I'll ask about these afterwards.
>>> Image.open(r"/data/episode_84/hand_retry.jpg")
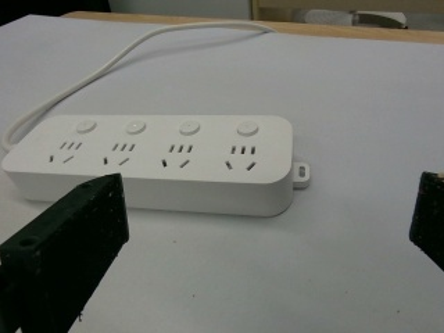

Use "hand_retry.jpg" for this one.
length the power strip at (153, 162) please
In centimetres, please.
19.7 cm.
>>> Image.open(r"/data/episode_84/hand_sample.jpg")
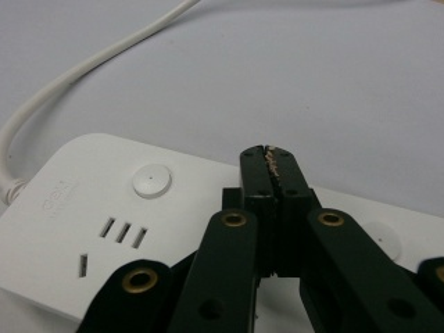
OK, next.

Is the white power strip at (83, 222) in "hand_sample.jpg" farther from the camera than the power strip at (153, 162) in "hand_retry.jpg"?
Nope.
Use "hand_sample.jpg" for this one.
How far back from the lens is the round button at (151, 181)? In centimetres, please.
11.6 cm.
